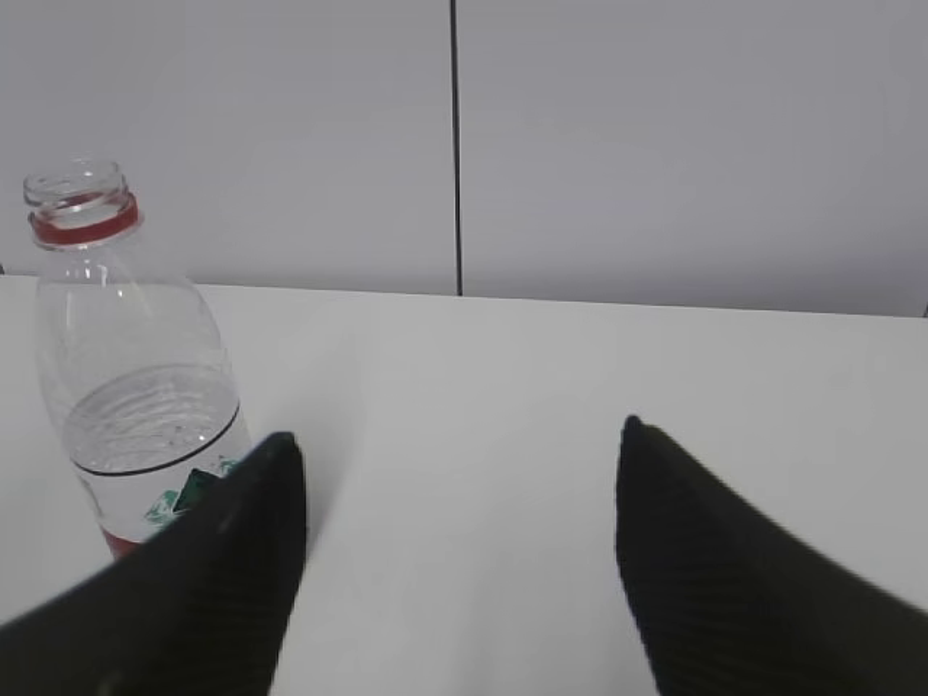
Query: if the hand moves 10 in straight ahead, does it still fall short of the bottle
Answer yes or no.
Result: No
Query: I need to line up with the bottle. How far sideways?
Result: Close to 4.2 in left.
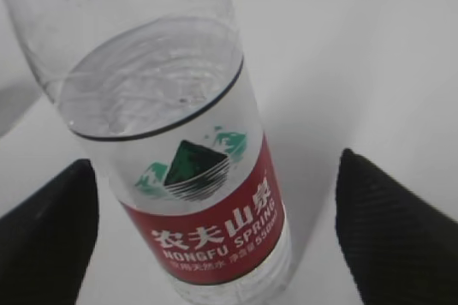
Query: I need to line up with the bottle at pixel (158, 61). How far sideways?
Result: Close to 0.6 in left.
